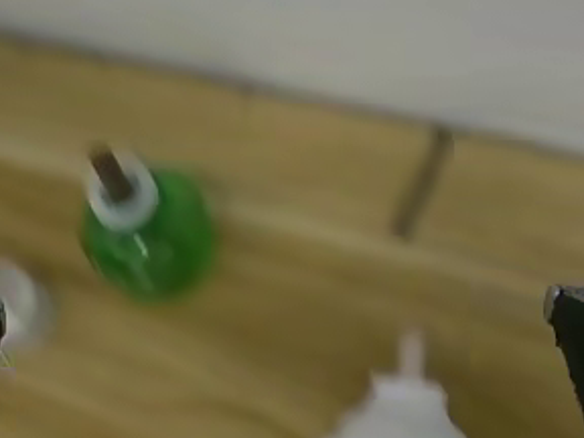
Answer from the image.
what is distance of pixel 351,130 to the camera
It's about 0.297 m away.
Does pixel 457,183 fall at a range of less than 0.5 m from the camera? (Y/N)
Y
